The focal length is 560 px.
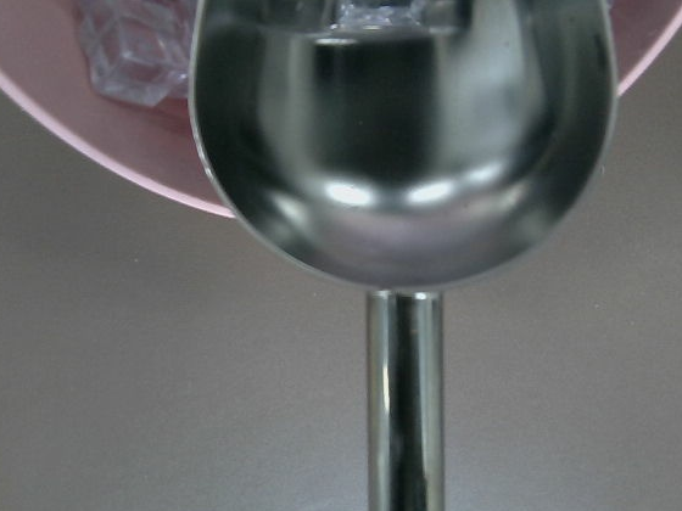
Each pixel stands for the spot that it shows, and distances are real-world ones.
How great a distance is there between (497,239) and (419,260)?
0.018 metres

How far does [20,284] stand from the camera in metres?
0.246

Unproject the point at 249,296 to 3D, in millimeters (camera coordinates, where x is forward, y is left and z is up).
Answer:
(252, 41, -18)

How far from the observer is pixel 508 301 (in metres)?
0.258

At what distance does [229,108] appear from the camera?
0.401ft

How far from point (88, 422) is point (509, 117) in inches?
9.42

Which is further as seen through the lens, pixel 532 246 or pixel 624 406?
pixel 624 406

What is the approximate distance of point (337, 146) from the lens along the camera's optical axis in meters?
0.116

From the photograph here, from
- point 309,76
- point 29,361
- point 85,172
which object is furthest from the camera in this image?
point 29,361

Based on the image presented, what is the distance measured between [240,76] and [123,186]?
0.439 ft

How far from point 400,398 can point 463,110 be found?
0.059 meters

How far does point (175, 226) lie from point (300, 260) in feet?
0.460

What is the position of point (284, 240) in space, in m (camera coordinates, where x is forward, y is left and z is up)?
(0.118, 0.012, 0.003)

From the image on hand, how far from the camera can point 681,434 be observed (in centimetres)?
28.3

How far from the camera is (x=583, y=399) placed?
0.275 metres

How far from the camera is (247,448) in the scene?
0.274 m

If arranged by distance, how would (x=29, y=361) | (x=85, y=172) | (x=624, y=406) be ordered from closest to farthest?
(x=85, y=172) → (x=29, y=361) → (x=624, y=406)

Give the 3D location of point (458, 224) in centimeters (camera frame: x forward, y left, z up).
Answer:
(11.5, -2.4, 0.6)

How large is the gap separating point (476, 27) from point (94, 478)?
0.267 meters

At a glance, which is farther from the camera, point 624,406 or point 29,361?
point 624,406

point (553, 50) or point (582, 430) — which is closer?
point (553, 50)

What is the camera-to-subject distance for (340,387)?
0.267 m

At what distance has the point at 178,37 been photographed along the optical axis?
7.75 inches
